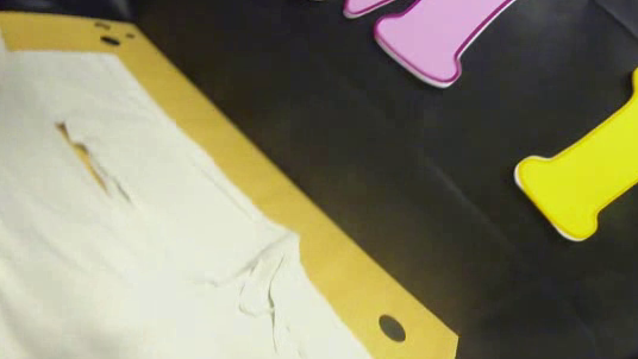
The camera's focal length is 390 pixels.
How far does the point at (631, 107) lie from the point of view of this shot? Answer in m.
0.384

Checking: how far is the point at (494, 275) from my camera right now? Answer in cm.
56.8

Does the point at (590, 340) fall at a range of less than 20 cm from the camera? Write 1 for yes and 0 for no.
0

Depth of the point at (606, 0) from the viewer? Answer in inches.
14.0

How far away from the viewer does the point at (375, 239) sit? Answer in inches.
26.1

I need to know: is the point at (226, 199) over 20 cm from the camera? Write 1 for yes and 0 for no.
1

